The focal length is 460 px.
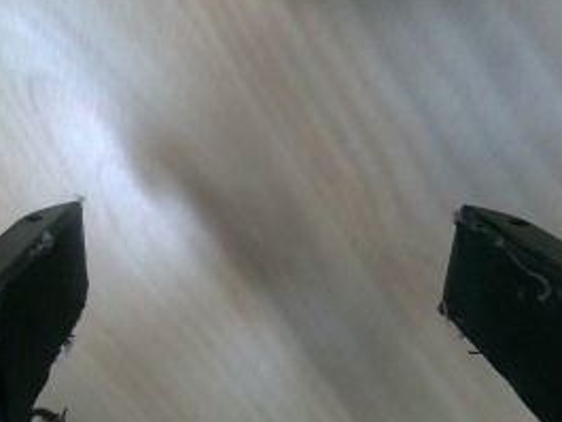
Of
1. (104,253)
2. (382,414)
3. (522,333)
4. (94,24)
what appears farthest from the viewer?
(382,414)

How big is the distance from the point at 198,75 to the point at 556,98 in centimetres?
9.8

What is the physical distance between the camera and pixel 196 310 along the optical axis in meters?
0.145

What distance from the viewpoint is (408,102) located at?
0.132 meters

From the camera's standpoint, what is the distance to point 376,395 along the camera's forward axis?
16.2 centimetres

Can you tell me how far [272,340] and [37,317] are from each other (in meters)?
0.091

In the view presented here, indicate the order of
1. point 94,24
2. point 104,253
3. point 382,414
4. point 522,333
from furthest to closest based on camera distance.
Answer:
point 382,414 → point 104,253 → point 94,24 → point 522,333

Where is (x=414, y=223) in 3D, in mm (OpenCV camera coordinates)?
(39, 4, 143)

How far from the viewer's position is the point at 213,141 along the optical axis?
129 mm

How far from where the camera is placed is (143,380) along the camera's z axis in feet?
0.497

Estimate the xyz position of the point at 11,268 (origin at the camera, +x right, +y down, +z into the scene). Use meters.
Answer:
(-0.041, 0.009, 0.065)

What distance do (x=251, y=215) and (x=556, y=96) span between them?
8.9cm

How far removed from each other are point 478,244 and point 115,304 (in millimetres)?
105

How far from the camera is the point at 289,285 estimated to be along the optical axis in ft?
0.478

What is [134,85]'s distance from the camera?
0.401 feet

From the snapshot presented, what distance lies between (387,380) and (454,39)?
108 mm

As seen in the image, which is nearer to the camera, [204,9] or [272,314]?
[204,9]

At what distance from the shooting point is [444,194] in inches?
5.55

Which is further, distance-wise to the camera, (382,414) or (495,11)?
(382,414)

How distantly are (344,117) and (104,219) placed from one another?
76mm

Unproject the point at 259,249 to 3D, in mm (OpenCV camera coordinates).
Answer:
(-7, 12, 141)

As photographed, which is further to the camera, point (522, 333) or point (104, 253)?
point (104, 253)

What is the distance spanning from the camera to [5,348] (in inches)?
2.42
